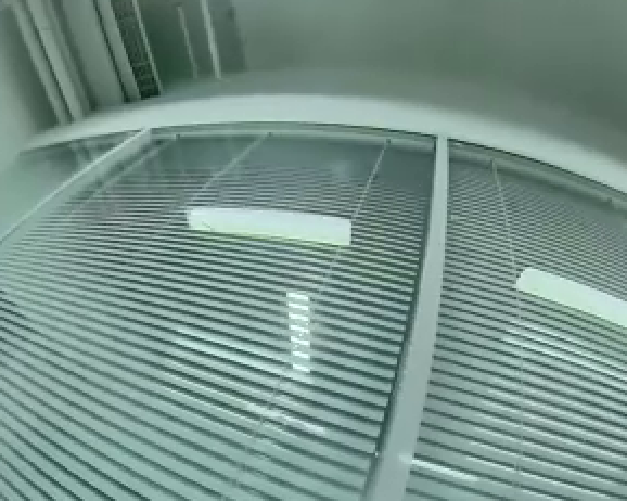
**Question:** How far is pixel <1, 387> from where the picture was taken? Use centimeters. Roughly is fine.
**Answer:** 39

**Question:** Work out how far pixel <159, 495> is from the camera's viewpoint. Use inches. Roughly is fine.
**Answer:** 11

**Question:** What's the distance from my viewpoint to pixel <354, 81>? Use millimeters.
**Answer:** 1751

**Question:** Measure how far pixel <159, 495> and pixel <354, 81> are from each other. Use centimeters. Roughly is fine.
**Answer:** 192

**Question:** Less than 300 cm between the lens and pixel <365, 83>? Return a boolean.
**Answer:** True

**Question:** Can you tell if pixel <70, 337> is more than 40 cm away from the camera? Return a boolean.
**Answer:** True

